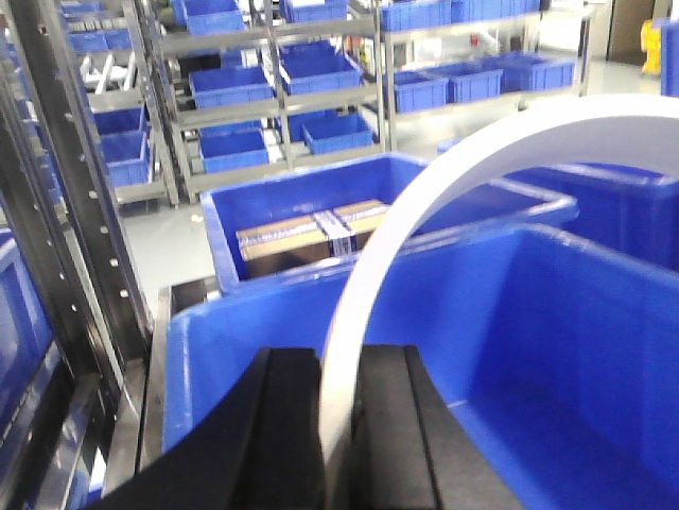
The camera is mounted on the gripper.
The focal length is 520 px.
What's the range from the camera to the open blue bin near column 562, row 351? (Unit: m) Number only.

0.442

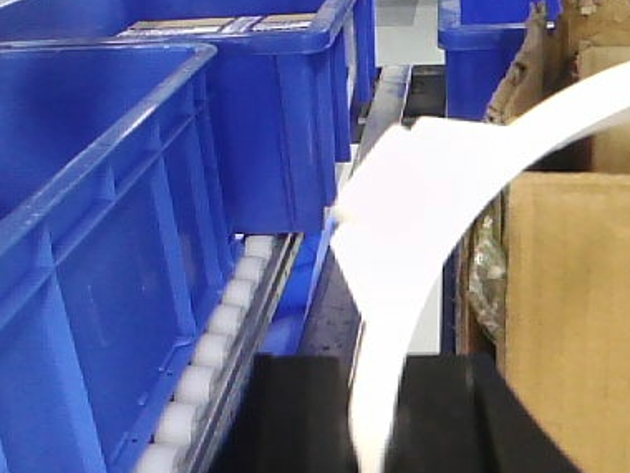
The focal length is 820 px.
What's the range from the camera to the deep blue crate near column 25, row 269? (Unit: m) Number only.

0.336

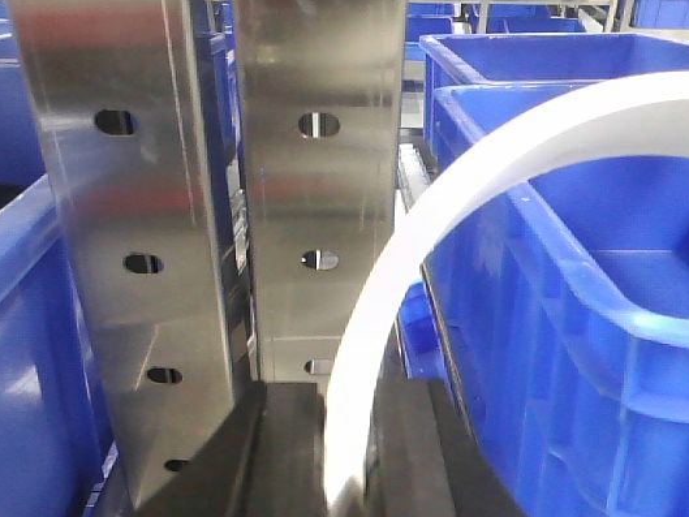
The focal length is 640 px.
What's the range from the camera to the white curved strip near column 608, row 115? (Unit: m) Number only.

0.115

